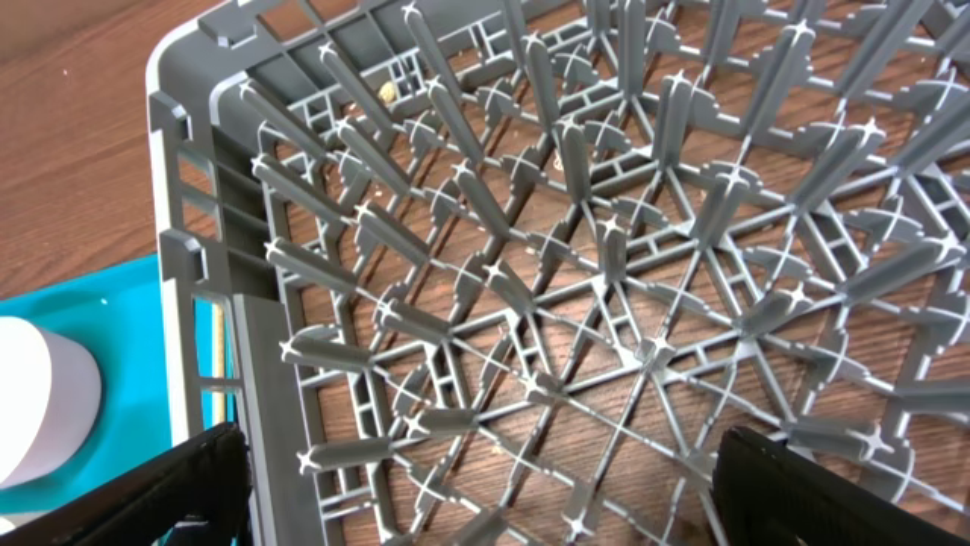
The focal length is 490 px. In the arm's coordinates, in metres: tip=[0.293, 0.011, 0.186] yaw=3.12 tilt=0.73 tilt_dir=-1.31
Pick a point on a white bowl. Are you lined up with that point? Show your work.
White bowl: at (49, 369)
Spot straight below the gripper: (564, 424)
Error right in the image ~ -0.331 m
Error up in the image ~ 0.031 m
Image right, in the arm's axes = (cos(yaw), sin(yaw)) = (cos(3.12), sin(3.12)) = (-1.000, 0.022)
Image up, in the arm's axes = (-sin(yaw), cos(yaw)) = (-0.022, -1.000)
Move = error right * image right + error up * image up = -0.331 * (-1.000, 0.022) + 0.031 * (-0.022, -1.000) = (0.330, -0.038) m
Target = tip + move = (0.293, 0.011) + (0.330, -0.038) = (0.623, -0.027) m
Length of the move = sqrt(0.330**2 + (-0.038)**2) = 0.332 m
Lined up (within 0.02 m)? 0.332 >= 0.02, so no
